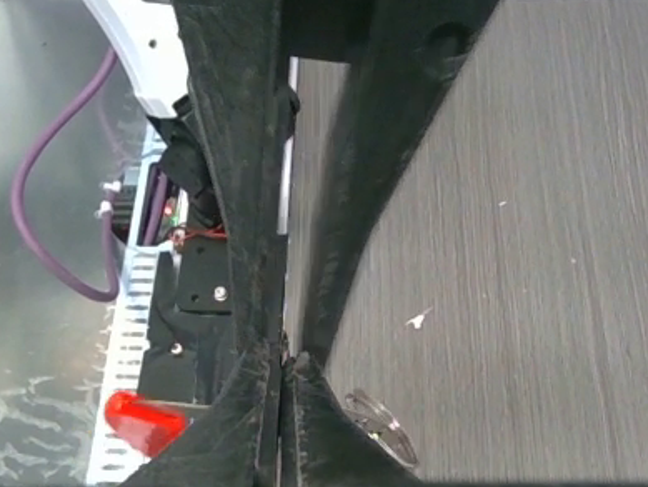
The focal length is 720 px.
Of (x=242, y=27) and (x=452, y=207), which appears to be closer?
(x=242, y=27)

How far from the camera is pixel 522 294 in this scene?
0.536 meters

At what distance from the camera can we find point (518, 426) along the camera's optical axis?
19.27 inches

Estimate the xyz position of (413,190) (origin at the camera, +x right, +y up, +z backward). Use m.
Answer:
(0.071, 0.041, -0.583)

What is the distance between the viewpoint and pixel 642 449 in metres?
0.479

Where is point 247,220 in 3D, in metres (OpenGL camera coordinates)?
(-0.014, 0.004, -0.135)

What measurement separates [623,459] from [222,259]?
0.313 m

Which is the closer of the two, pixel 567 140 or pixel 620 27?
pixel 567 140

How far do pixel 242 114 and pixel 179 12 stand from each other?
20 mm

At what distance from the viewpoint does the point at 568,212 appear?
0.566 meters

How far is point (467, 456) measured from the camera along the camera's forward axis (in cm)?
48.2

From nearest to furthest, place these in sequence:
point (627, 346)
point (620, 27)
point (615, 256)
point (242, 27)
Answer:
1. point (242, 27)
2. point (627, 346)
3. point (615, 256)
4. point (620, 27)

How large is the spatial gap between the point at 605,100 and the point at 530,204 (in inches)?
4.85

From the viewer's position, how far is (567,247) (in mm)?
553

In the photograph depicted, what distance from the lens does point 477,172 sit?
1.928 feet

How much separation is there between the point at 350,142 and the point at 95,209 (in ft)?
1.628

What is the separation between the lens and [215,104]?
0.124m

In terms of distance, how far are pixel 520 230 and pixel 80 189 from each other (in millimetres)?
357

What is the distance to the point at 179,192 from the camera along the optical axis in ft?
1.943

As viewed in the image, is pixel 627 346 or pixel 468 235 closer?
pixel 627 346

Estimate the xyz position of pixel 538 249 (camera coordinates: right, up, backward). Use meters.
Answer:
(0.162, -0.005, -0.553)

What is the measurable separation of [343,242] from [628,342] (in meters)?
0.436

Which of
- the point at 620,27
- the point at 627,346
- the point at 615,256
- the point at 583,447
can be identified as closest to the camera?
the point at 583,447
